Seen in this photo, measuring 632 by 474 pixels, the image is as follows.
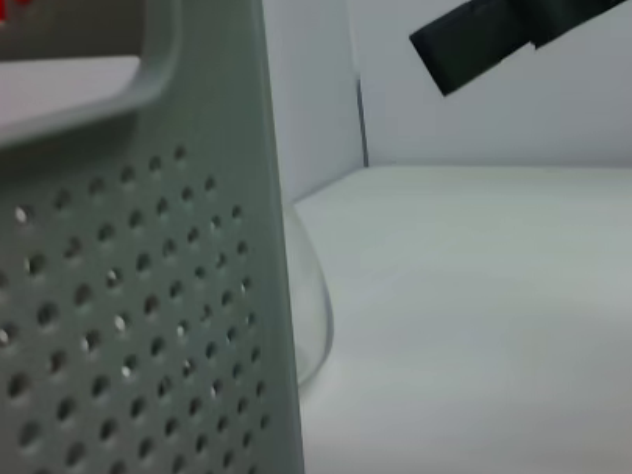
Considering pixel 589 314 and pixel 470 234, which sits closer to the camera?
pixel 589 314

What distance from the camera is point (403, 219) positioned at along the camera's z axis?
656mm

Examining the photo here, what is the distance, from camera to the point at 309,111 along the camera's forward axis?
753 millimetres

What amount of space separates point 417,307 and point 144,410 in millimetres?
292

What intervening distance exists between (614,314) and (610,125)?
322mm

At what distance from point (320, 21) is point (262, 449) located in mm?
545

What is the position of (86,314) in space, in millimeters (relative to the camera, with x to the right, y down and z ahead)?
(-47, 16, 198)

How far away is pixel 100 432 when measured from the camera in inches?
7.99

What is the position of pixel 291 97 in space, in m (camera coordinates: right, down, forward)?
(-0.019, -0.108, 0.728)

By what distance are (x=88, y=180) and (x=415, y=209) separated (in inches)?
19.38

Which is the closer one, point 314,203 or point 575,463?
point 575,463

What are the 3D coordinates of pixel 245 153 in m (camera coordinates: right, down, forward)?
(-0.019, -0.022, 0.251)

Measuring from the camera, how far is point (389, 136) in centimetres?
82.1

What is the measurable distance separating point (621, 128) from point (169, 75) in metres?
0.597

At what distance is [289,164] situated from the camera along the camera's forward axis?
0.732 meters

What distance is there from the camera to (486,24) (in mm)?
250

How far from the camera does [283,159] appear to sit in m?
0.724

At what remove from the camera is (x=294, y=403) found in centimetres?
28.4

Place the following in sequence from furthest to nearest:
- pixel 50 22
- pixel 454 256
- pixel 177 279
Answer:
pixel 454 256
pixel 50 22
pixel 177 279

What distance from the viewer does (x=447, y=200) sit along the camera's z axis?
0.687 m

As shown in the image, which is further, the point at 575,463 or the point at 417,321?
the point at 417,321

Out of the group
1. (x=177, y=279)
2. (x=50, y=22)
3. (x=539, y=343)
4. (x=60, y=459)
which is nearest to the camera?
(x=60, y=459)

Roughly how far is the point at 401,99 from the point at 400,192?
11.7cm
